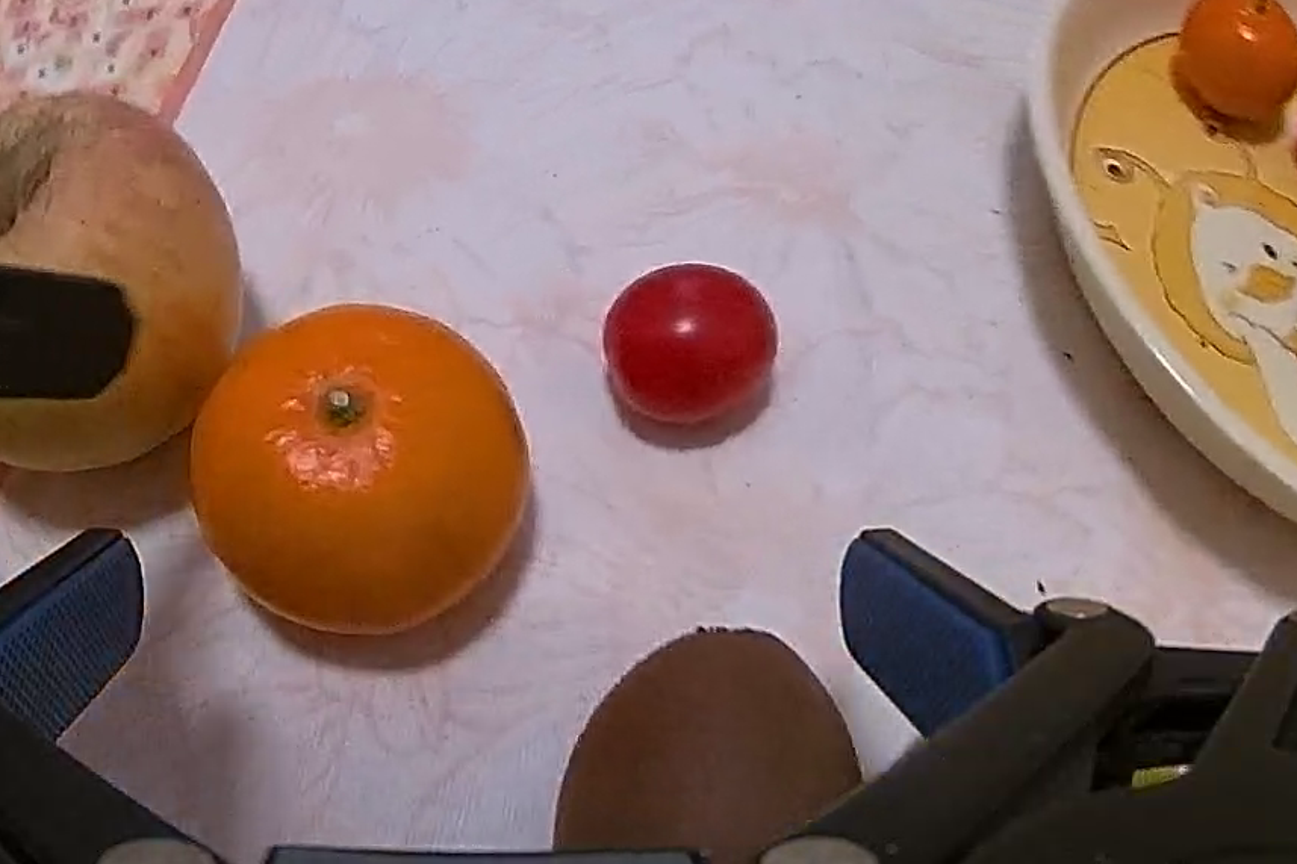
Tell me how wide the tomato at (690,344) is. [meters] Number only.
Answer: 0.035
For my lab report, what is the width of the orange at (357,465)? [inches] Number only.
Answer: 2.4
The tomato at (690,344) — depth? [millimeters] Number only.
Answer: 214
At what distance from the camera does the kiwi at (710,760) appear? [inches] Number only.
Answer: 6.1
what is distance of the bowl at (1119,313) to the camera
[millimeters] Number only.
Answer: 199
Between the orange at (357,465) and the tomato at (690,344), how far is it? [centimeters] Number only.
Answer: 7.1
